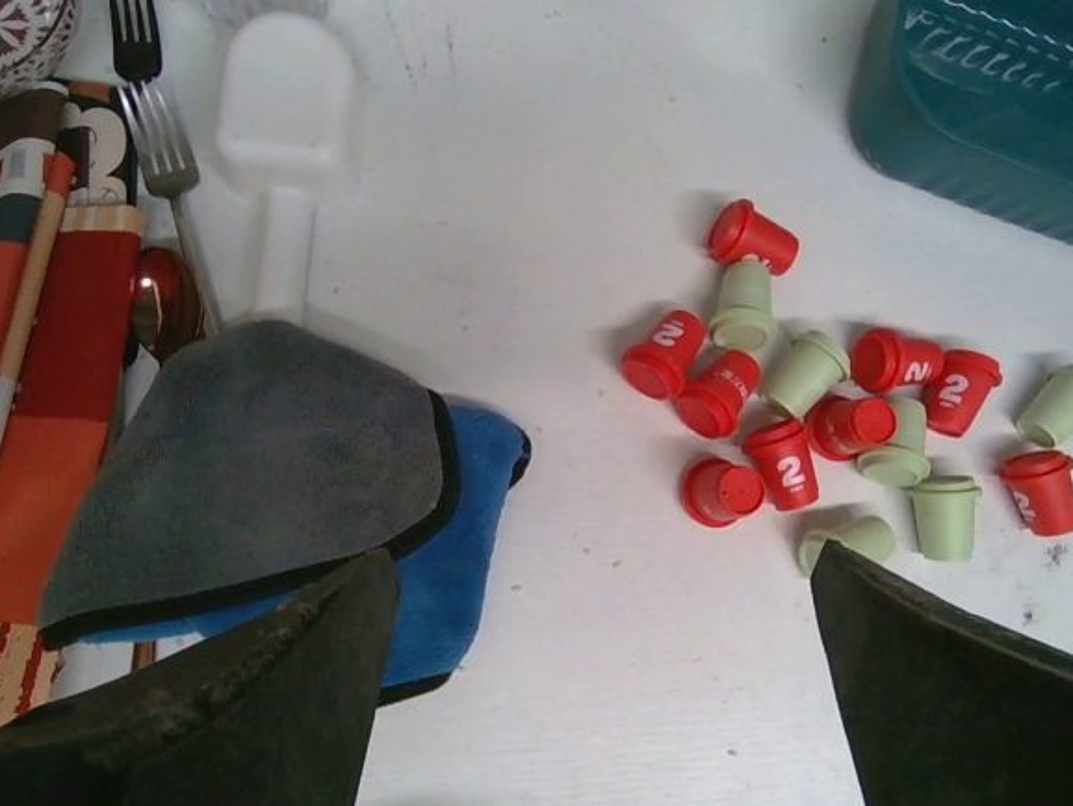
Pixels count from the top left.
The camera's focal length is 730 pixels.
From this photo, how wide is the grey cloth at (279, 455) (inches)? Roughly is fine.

6

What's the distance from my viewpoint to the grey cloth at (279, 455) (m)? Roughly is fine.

0.33

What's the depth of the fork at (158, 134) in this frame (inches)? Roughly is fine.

15

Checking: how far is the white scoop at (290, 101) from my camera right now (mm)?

351

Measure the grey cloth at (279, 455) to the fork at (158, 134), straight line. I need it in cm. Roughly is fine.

19

